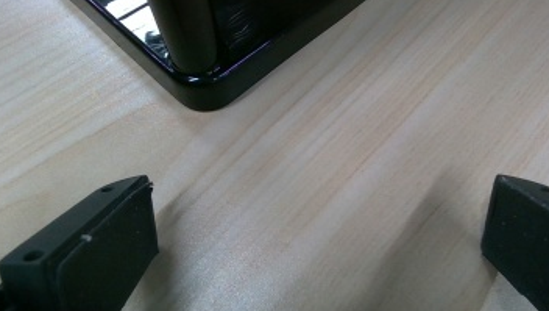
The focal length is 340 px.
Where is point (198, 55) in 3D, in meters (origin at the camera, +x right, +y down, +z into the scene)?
(-0.023, -0.031, 0.105)

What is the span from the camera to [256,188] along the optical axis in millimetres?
105

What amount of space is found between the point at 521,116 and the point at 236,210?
0.103m

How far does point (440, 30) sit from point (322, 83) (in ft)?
0.184

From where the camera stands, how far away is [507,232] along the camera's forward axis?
7.6 cm

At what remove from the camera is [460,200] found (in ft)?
0.332

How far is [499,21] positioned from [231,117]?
4.60 inches

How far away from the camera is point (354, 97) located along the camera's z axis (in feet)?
0.394

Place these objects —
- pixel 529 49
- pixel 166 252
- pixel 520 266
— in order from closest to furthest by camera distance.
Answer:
pixel 520 266 < pixel 166 252 < pixel 529 49

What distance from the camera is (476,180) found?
104 millimetres

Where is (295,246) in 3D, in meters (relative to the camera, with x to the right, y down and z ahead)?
(0.006, 0.026, 0.096)

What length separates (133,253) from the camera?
0.075 m

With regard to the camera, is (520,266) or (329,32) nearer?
(520,266)

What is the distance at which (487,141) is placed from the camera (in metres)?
0.111

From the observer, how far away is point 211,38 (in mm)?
104

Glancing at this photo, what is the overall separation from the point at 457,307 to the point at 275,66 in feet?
0.315

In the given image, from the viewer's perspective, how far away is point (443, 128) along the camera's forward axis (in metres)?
0.113

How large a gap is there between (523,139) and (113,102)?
0.464 feet

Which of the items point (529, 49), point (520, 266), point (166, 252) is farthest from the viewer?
point (529, 49)

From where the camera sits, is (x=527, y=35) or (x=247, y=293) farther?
(x=527, y=35)

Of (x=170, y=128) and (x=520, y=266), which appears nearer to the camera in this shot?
(x=520, y=266)

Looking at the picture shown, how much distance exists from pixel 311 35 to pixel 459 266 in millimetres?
94

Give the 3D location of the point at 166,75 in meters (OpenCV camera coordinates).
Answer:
(-0.036, -0.026, 0.114)
